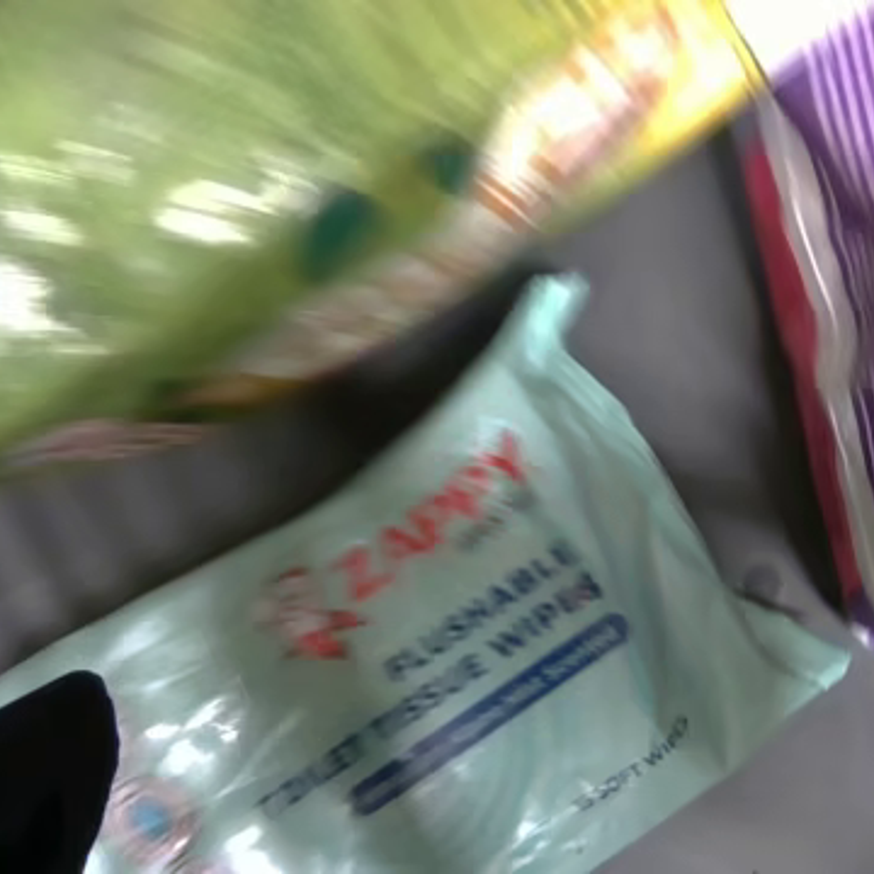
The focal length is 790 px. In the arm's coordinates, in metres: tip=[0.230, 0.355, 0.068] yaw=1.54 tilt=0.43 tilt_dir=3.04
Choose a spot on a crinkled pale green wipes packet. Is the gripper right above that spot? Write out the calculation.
Crinkled pale green wipes packet: pixel (455, 680)
Where the gripper would land: (505, 664)
Error right in the image ~ -0.008 m
Error up in the image ~ -0.003 m
Image right, in the arm's axes = (cos(yaw), sin(yaw)) = (cos(1.54), sin(1.54)) = (0.031, 1.000)
Image up, in the arm's axes = (-sin(yaw), cos(yaw)) = (-1.000, 0.031)
Move = error right * image right + error up * image up = -0.008 * (0.031, 1.000) + (-0.003) * (-1.000, 0.031) = (0.003, -0.008) m
Target = tip + move = (0.230, 0.355) + (0.003, -0.008) = (0.233, 0.347) m
Length of the move = sqrt(0.003**2 + (-0.008)**2) = 0.009 m
Lined up (within 0.02 m)? 0.009 < 0.02, so yes
